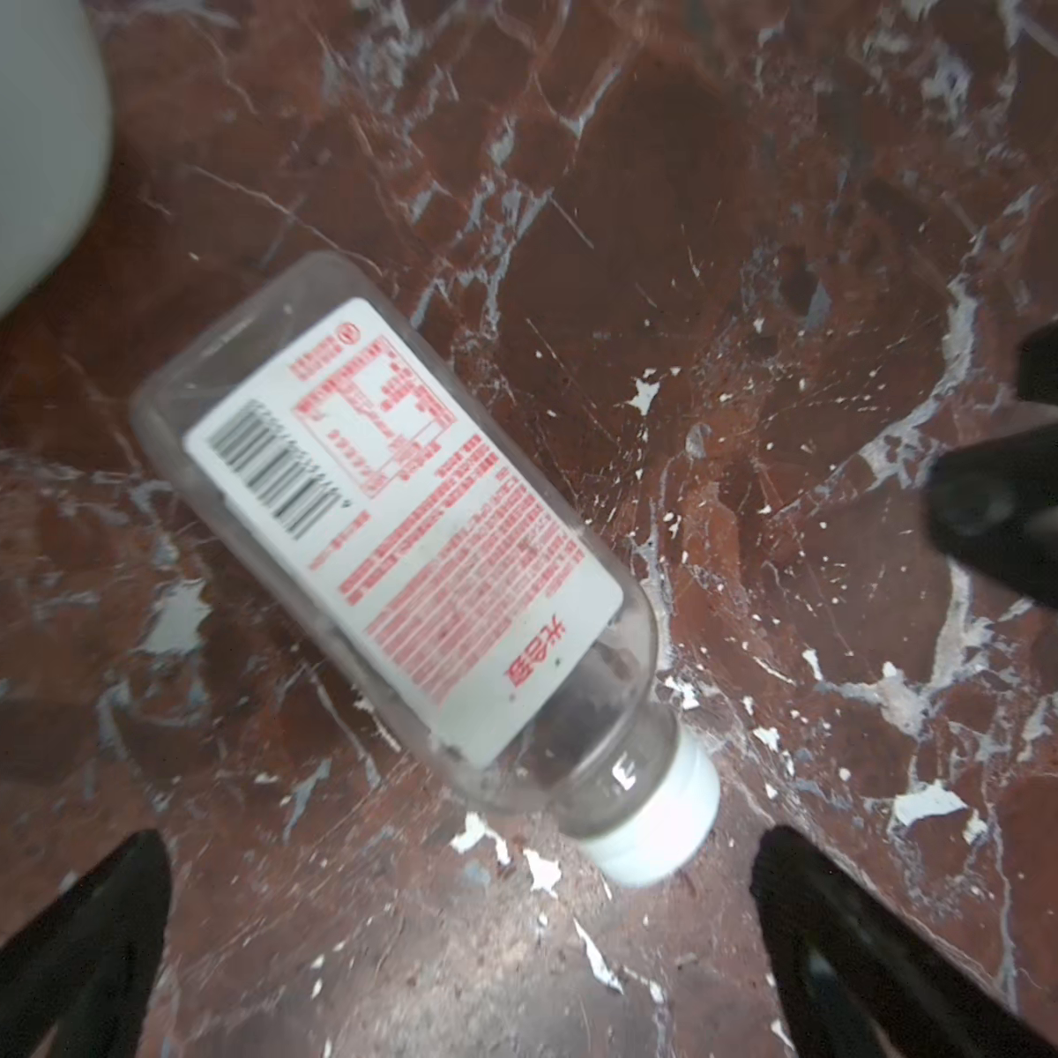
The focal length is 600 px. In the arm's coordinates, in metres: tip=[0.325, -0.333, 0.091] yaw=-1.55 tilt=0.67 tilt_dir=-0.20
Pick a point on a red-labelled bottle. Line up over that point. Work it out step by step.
Red-labelled bottle: at (398, 548)
Spot straight below the gripper: (410, 770)
Offset right in the image ≈ -0.008 m
Offset up in the image ≈ 0.052 m
Image right, in the arm's axes = (cos(yaw), sin(yaw)) = (cos(-1.55), sin(-1.55)) = (0.021, -1.000)
Image up, in the arm's axes = (-sin(yaw), cos(yaw)) = (1.000, 0.021)
Move = offset right × image right + offset up × image up = -0.008 × (0.021, -1.000) + 0.052 × (1.000, 0.021) = (0.052, 0.009) m
Goal = tip + move = (0.325, -0.333) + (0.052, 0.009) = (0.377, -0.324) m
Distance to move = √(0.052² + 0.009²) = 0.053 m
Lined up before moving (within 0.02 m)? 0.053 ≥ 0.02, so no
